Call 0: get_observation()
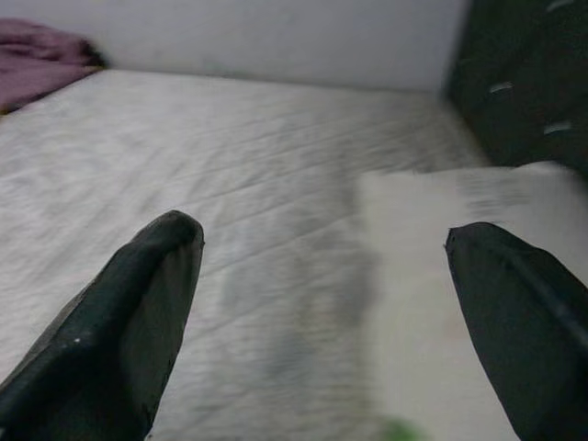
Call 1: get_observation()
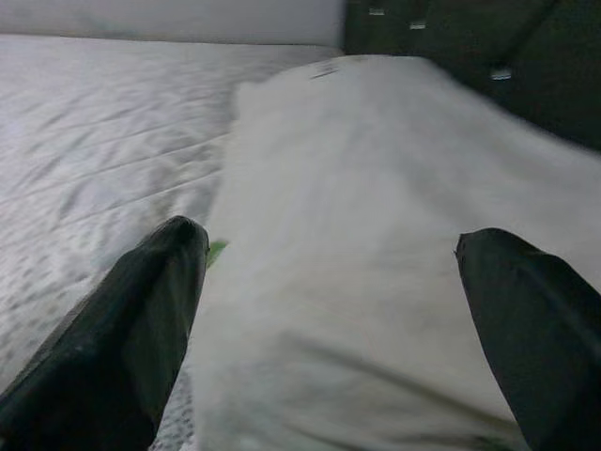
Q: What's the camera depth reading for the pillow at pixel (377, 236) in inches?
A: Looking through the camera, the pillow at pixel (377, 236) is about 8.9 inches away.
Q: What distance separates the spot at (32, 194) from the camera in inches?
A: The camera is separated from the spot at (32, 194) by 19.8 inches.
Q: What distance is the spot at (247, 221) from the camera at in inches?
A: The spot at (247, 221) appears at a camera distance of 11.3 inches.
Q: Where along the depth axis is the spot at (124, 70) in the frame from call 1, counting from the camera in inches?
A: The z-distance from the camera to the spot at (124, 70) in the frame from call 1 is 38.6 inches.
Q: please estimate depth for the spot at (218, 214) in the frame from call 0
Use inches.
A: In camera coordinates, the spot at (218, 214) in the frame from call 0 has a depth of 27.9 inches.
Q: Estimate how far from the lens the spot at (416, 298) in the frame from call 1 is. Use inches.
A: The spot at (416, 298) in the frame from call 1 has a depth from the camera of 8.0 inches.
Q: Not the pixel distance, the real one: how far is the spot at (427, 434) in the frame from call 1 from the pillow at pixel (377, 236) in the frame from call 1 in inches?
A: The actual distance between the spot at (427, 434) in the frame from call 1 and the pillow at pixel (377, 236) in the frame from call 1 is close to 4.2 inches.
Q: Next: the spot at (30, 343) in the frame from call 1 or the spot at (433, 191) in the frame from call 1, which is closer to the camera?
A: Of the spot at (30, 343) in the frame from call 1 and the spot at (433, 191) in the frame from call 1, the shallower in depth is the spot at (433, 191) in the frame from call 1.
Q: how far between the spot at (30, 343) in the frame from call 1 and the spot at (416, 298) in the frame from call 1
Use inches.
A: The distance of the spot at (30, 343) in the frame from call 1 from the spot at (416, 298) in the frame from call 1 is about 12.5 inches.
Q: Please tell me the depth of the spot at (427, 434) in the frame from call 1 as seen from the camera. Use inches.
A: The range from the camera to the spot at (427, 434) in the frame from call 1 is 7.7 inches.
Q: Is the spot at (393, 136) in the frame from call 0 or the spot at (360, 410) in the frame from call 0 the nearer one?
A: The spot at (393, 136) in the frame from call 0 and the spot at (360, 410) in the frame from call 0 differ in depth, and the closer of them is the spot at (360, 410) in the frame from call 0.
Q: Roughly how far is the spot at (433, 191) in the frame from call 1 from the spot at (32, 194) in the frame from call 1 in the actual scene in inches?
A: The spot at (32, 194) in the frame from call 1 lies at a distance from the spot at (433, 191) in the frame from call 1 of about 20.0 inches.
